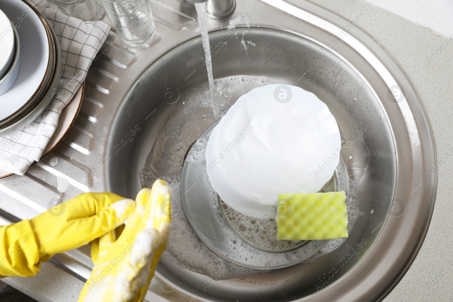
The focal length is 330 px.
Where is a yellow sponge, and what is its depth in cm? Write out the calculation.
Pixel: (312, 216)
Endpoints: (276, 219), (346, 213)
Size in pixels = sqrt((346 - 276)^2 + (219 - 213)^2) = 70 px
Physical size ≈ 9.3 cm
Distance = focal length * physical size / size in pixels = 330 * 9.3 / 70 = 43.8 cm
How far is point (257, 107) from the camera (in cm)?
44.1
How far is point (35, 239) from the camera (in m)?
0.344
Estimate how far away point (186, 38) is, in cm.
43.9
